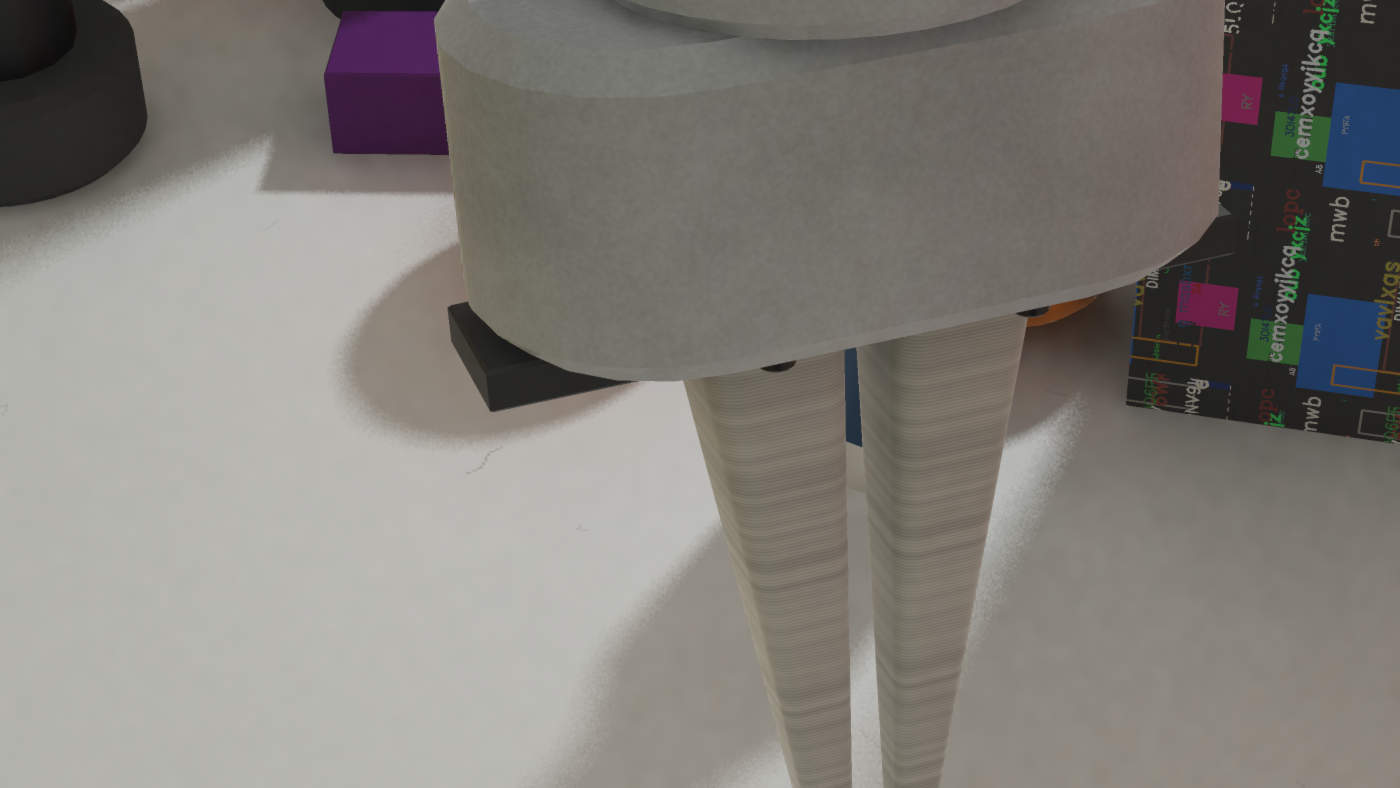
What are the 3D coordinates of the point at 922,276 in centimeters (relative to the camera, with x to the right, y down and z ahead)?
(2.7, -1.4, 34.4)

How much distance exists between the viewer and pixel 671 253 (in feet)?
1.092

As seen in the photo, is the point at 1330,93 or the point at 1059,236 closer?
the point at 1059,236

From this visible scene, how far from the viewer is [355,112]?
857 millimetres

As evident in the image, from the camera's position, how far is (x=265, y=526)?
2.397ft

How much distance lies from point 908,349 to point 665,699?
319mm

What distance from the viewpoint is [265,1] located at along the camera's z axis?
37.05 inches

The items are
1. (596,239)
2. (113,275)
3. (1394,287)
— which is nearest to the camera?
(596,239)

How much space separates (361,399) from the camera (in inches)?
30.37

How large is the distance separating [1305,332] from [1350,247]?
0.029 metres

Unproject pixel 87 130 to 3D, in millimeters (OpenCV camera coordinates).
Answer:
(-181, -78, 843)

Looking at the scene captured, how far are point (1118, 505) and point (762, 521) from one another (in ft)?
1.205

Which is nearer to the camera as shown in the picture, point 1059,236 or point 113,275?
point 1059,236

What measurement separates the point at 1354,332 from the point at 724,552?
0.170 m

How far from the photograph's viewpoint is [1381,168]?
697 millimetres

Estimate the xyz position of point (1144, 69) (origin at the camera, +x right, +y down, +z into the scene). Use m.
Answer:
(0.053, -0.039, 0.342)

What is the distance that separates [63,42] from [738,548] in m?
0.518

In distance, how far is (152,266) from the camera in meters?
0.823

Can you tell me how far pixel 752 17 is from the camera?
321mm

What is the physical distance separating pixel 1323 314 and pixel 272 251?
0.987 ft

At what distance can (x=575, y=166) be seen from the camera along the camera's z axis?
32.9 cm

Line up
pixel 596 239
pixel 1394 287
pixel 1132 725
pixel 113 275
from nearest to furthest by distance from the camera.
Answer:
pixel 596 239
pixel 1132 725
pixel 1394 287
pixel 113 275
